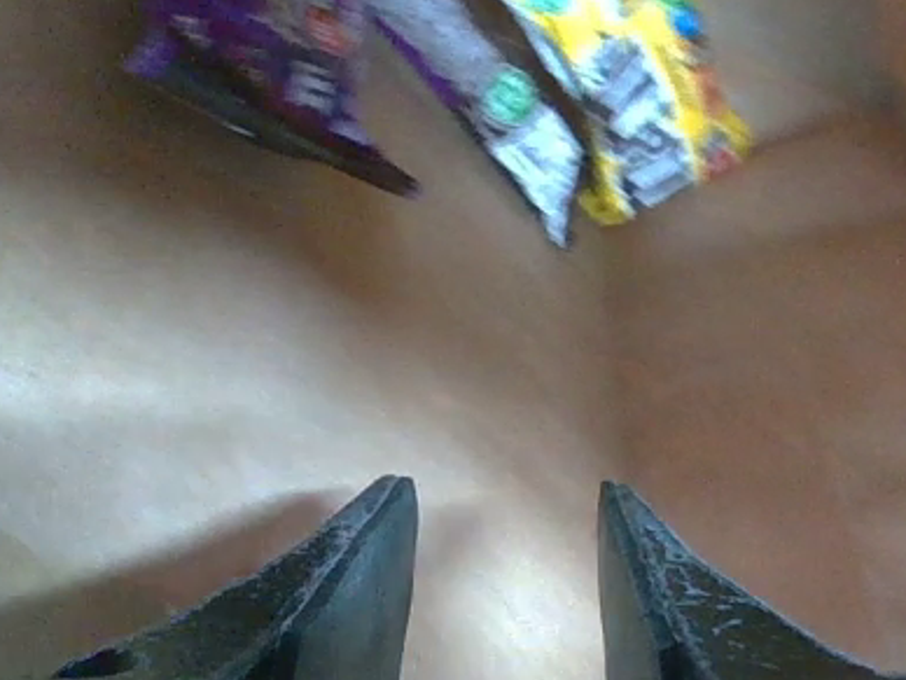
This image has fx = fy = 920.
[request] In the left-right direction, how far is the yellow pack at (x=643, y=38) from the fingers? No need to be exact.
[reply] 0.03 m right
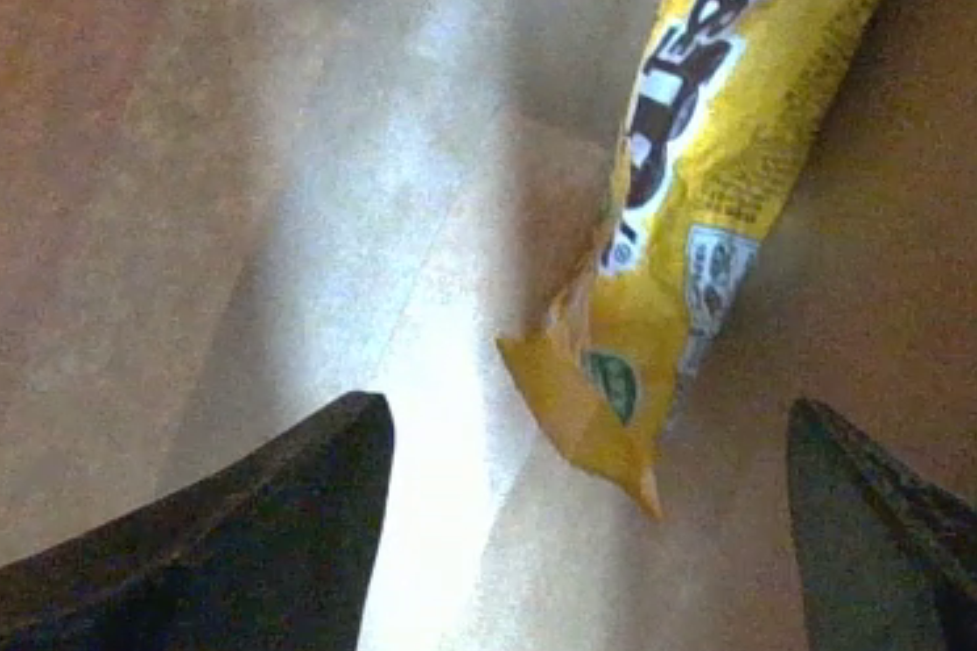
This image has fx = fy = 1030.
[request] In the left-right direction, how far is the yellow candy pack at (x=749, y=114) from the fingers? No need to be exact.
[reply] 0.02 m right
